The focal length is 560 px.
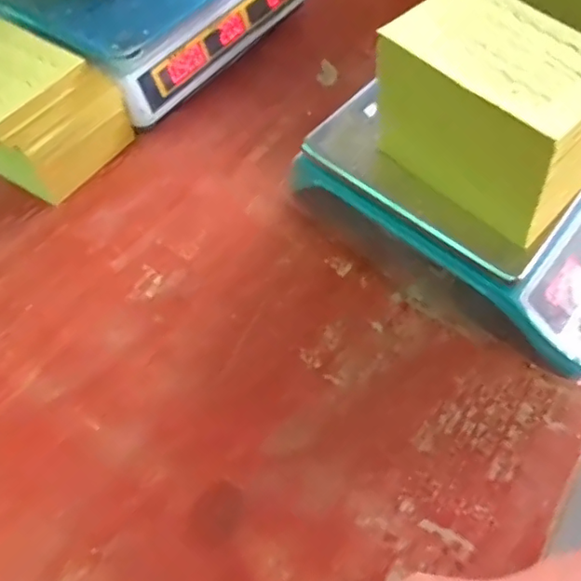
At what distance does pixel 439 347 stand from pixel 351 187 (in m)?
0.168

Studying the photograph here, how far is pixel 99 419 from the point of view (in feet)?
1.600

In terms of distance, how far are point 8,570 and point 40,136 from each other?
0.359 meters

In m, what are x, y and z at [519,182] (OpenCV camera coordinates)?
(0.171, -0.081, 0.399)

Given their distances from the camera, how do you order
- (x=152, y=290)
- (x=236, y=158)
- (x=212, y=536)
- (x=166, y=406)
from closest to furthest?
(x=212, y=536) < (x=166, y=406) < (x=152, y=290) < (x=236, y=158)

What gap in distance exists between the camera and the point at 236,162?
618 millimetres

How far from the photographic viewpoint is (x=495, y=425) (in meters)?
0.474

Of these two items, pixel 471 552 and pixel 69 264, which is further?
pixel 69 264

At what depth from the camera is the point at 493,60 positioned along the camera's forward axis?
1.282 ft

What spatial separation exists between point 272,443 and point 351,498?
78mm

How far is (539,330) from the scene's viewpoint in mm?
452

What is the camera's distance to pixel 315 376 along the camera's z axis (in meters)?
0.504

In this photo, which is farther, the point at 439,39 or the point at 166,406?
the point at 166,406

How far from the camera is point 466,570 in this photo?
42.3 centimetres

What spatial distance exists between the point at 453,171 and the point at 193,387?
286 mm

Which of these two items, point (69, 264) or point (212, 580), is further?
point (69, 264)

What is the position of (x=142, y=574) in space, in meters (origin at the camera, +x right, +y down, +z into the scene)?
(-0.104, 0.205, 0.435)

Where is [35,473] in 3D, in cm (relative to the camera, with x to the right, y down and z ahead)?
(-19.5, 14.1, 47.1)

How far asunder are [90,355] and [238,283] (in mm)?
143

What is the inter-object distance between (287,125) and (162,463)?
38.8cm

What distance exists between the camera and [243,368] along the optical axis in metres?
0.507

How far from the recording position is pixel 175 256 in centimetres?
56.9

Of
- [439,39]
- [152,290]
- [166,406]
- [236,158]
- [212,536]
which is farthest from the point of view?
[236,158]
